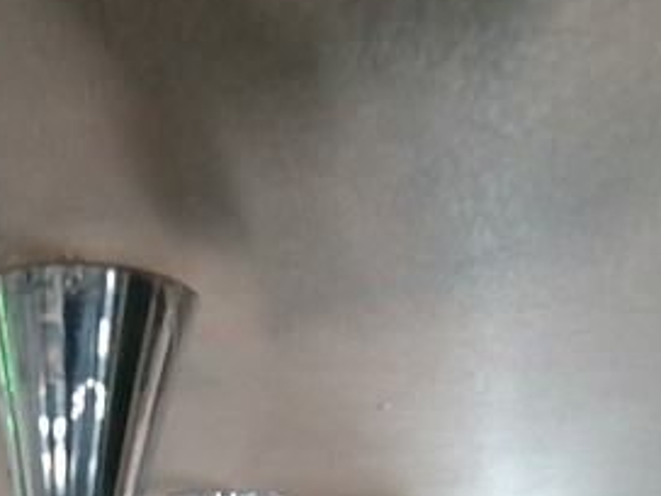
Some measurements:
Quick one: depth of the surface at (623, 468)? Maybe 41.5 centimeters.
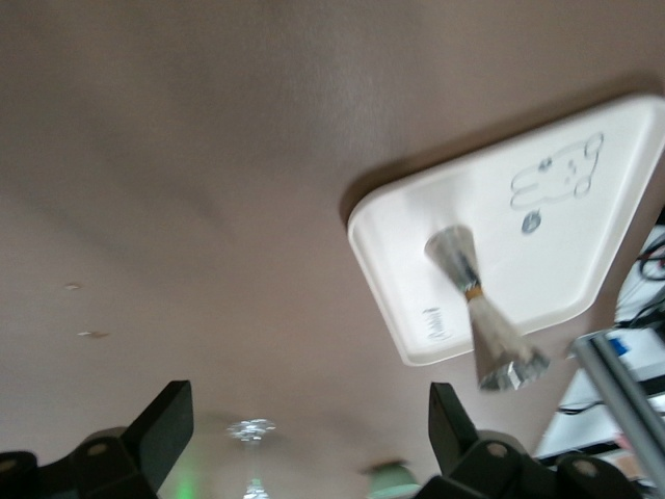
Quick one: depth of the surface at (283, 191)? Maybe 25.6 centimeters.
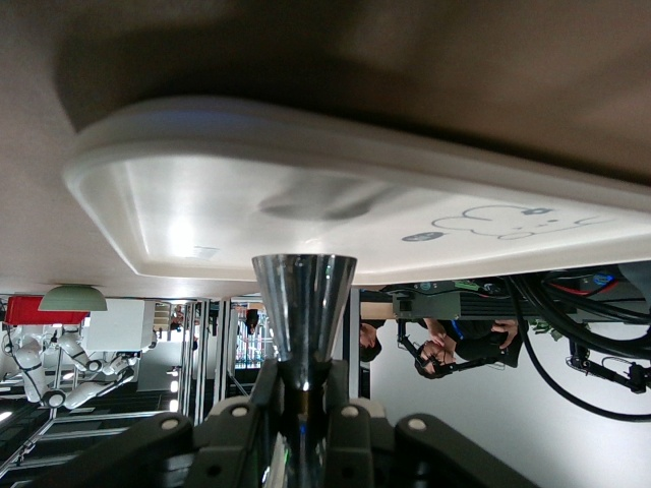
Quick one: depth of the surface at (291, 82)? Maybe 7.0 centimeters.
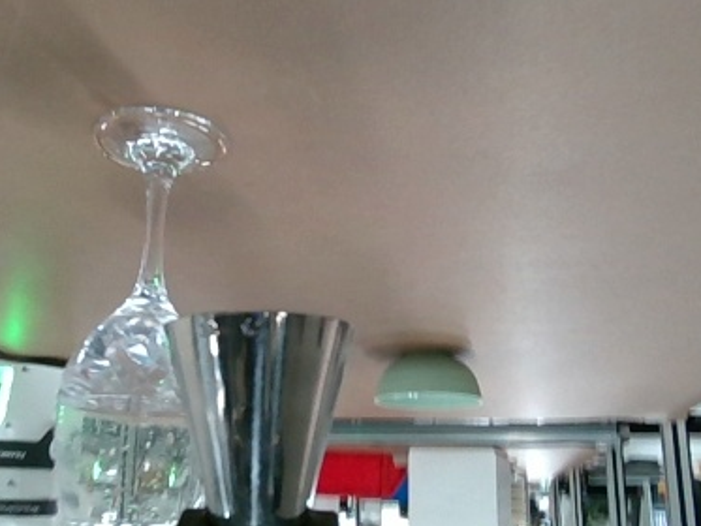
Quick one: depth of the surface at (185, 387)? Maybe 14.3 centimeters.
